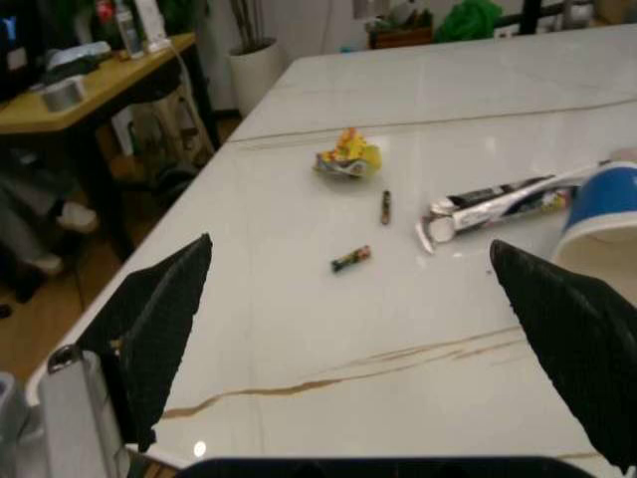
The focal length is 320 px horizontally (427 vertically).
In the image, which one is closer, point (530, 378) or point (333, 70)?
point (530, 378)

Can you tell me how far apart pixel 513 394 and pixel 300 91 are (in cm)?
58.6

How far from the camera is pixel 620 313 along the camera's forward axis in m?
0.075

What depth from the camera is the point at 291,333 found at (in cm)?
29.2

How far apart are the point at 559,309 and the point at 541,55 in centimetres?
67.8

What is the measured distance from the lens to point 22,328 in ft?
5.017

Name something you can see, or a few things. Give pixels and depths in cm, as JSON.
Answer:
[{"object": "flattened tube wrapper", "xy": [497, 198], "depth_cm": 32.0}]

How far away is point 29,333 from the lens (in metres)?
1.502

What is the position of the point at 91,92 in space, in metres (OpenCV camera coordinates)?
(-0.790, -0.390, 1.119)

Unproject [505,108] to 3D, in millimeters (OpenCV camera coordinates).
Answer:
(289, -151, 488)

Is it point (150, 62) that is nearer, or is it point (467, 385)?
point (467, 385)

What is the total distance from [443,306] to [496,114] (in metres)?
0.314

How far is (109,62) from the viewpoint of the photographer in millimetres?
1406

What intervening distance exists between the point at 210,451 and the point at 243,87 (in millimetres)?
2261

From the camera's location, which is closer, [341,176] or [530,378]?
[530,378]

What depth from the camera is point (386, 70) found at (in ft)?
2.231

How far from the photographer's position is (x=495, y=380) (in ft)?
0.765

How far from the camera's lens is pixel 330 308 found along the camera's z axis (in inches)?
11.92
